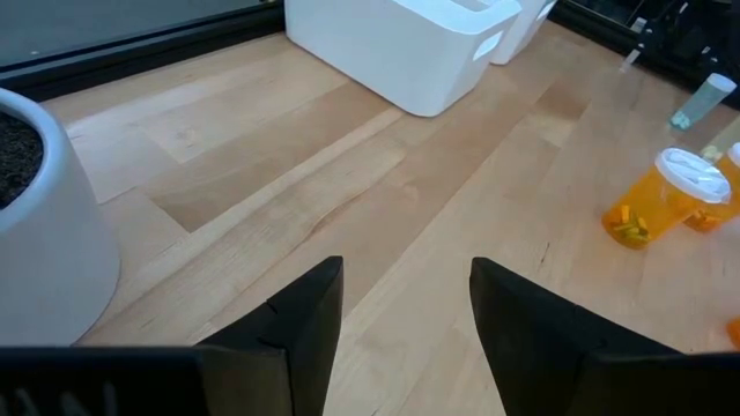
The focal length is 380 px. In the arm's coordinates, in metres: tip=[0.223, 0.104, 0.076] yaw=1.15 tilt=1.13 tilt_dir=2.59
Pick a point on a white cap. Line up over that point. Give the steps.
White cap: at (689, 172)
Where the gripper would land: (347, 379)
Gap right in the image ≈ 0.205 m
Gap up in the image ≈ 0.122 m
Image right, in the arm's axes = (cos(yaw), sin(yaw)) = (cos(1.15), sin(1.15)) = (0.408, 0.913)
Image up, in the arm's axes = (-sin(yaw), cos(yaw)) = (-0.913, 0.408)
Move = gap right * image right + gap up * image up = 0.205 * (0.408, 0.913) + 0.122 * (-0.913, 0.408) = (-0.028, 0.237) m
Goal = tip + move = (0.223, 0.104) + (-0.028, 0.237) = (0.195, 0.341) m
Length of the move = sqrt((-0.028)^2 + 0.237^2) = 0.239 m
Lined up to begin with (within 0.02 m)? 0.239 >= 0.02, so no
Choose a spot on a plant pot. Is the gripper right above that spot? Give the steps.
Plant pot: at (60, 260)
Where the gripper would land: (347, 379)
Gap right in the image ≈ -0.112 m
Gap up in the image ≈ 0.015 m
Image right, in the arm's axes = (cos(yaw), sin(yaw)) = (cos(1.15), sin(1.15)) = (0.408, 0.913)
Image up, in the arm's axes = (-sin(yaw), cos(yaw)) = (-0.913, 0.408)
Move = gap right * image right + gap up * image up = -0.112 * (0.408, 0.913) + 0.015 * (-0.913, 0.408) = (-0.059, -0.096) m
Goal = tip + move = (0.223, 0.104) + (-0.059, -0.096) = (0.164, 0.008) m
Length of the move = sqrt((-0.059)^2 + (-0.096)^2) = 0.113 m
Lined up (within 0.02 m)? 0.113 >= 0.02, so no
